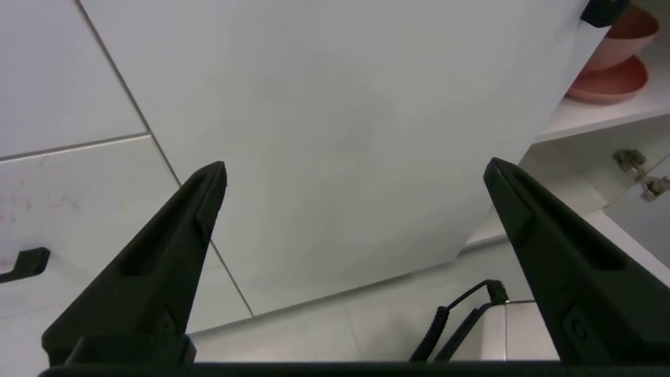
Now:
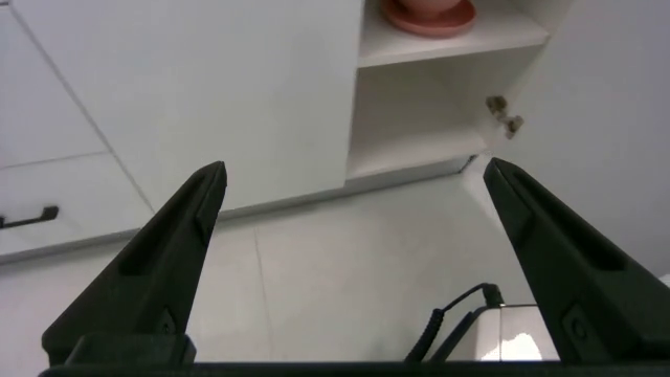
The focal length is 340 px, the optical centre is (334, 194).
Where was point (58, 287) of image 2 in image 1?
out of view
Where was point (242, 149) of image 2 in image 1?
[373, 249]
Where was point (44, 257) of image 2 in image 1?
hidden
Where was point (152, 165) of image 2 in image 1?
[267, 280]
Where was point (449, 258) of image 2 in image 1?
hidden
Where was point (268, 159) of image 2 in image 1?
[395, 253]
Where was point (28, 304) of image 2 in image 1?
out of view
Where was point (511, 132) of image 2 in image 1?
[652, 194]
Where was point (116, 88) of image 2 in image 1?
[259, 219]
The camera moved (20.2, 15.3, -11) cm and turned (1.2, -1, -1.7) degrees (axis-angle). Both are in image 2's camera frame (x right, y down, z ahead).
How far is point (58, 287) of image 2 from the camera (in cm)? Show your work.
Match in image 1: out of view, so can't triangulate
Estimated depth ≈ 66.5 cm
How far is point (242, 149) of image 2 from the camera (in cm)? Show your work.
Match in image 1: (373, 249)
Lens distortion: small
Without the rotation = (373, 249) rotated by (-1.2, 1, 1.7) degrees = (377, 258)
Shift in x = 377 − 242 = 135 px
Pixels from centre = 377 − 334 = 43 px
Depth = (focal length × move right − pixels from centre × move ahead) / shift = (340 × 20.2 − 43 × (-11)) / 135 = (6868 − (-473)) / 135 = 7341 / 135 = 54.4 cm
